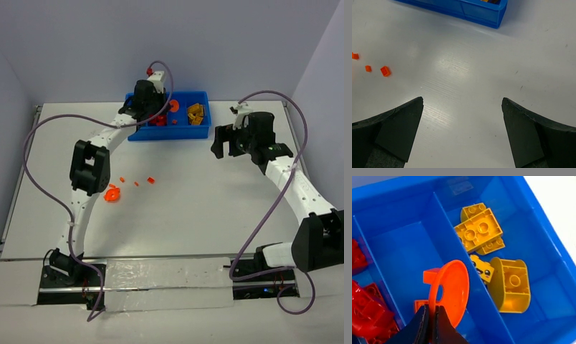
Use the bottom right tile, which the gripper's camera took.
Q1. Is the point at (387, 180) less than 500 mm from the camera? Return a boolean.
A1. true

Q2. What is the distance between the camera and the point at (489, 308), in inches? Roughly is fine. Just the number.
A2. 9

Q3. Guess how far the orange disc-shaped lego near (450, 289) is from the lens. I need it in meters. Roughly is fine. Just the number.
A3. 0.17

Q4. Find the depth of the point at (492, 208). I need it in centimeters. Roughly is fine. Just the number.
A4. 30

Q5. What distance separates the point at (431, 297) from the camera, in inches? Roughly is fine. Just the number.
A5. 5

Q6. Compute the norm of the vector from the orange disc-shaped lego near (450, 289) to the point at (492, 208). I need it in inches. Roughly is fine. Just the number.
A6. 6

